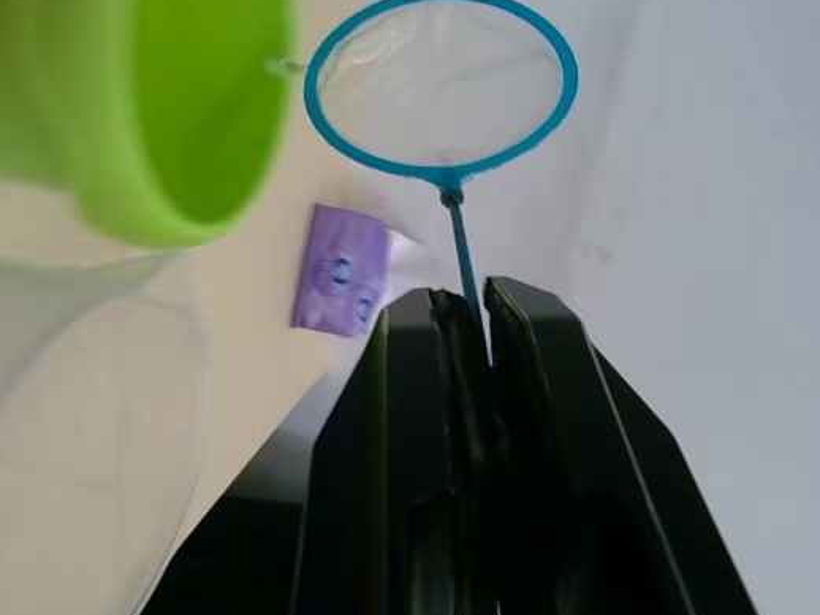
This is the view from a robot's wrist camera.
how long the small purple box is? -> That's around 109 mm.
Give your best guess for how wide the small purple box is. -> Roughly 78 mm.
Tell me the distance from the camera to the small purple box. -> Close to 543 mm.
